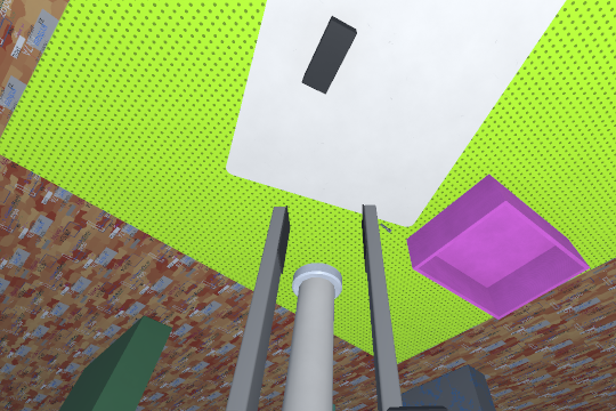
- side shift to align with the spot at pixel x=450, y=191: Right: 6.7 in
- depth of the block at x=329, y=55: 14.6 in
- TCP to the spot at pixel x=450, y=191 along tool axis: 10.8 in
